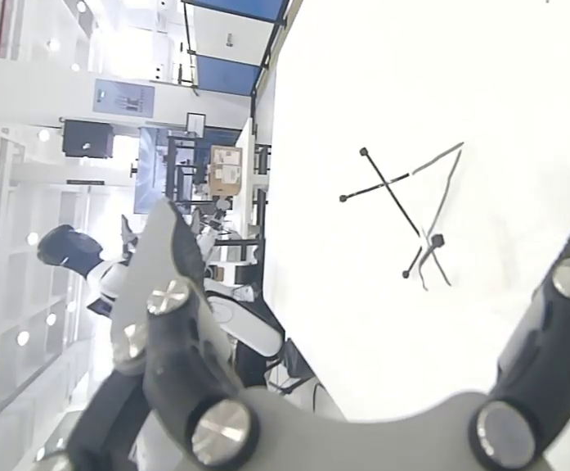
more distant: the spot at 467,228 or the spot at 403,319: spot at 403,319
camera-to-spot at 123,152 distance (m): 6.10
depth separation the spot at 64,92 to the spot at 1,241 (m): 0.85
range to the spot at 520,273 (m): 0.14
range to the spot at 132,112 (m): 5.39
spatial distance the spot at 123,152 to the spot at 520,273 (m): 6.55
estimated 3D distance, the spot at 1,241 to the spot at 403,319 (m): 6.95
